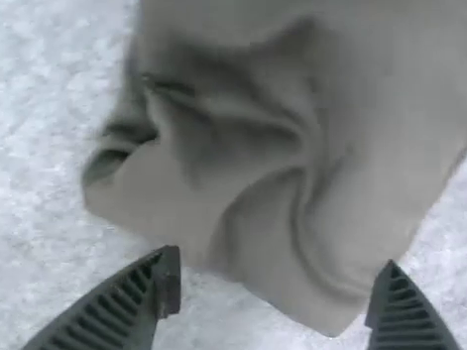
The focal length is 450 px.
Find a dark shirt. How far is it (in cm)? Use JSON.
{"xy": [301, 118], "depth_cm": 19.2}
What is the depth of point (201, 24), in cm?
18.6
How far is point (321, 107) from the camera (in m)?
0.192
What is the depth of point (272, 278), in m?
0.206
